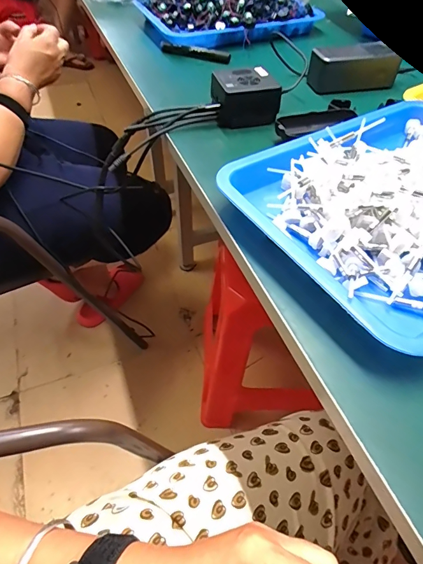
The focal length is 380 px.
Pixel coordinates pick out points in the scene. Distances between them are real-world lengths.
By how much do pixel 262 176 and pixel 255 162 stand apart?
0.065ft

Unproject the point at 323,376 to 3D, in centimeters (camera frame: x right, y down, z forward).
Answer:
(8.0, 6.8, 27.4)

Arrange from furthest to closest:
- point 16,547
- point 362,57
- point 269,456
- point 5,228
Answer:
point 5,228, point 362,57, point 269,456, point 16,547

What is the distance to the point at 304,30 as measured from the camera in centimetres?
75.7

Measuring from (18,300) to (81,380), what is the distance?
0.36 metres

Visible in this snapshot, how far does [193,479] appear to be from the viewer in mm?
432

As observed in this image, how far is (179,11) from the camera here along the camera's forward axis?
777 mm

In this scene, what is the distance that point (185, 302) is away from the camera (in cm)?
128.5

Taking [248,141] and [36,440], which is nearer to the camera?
[36,440]

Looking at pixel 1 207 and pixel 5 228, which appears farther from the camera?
pixel 1 207

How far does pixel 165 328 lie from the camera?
3.963ft

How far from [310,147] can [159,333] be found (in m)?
0.89

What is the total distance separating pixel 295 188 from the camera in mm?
375

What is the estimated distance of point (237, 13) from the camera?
0.70m

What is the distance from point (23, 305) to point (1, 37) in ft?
2.52

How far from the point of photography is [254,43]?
0.71 metres

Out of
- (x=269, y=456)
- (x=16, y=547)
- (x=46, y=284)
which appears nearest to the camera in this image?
(x=16, y=547)

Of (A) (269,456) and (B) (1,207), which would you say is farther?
(B) (1,207)

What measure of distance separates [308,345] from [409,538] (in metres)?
0.13

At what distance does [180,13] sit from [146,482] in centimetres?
85.0

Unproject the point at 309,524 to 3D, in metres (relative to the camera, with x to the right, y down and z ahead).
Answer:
(0.109, 0.272, 0.426)

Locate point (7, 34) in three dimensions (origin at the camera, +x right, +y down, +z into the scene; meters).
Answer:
(-0.399, -0.486, 0.746)

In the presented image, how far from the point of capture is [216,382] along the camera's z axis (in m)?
0.85
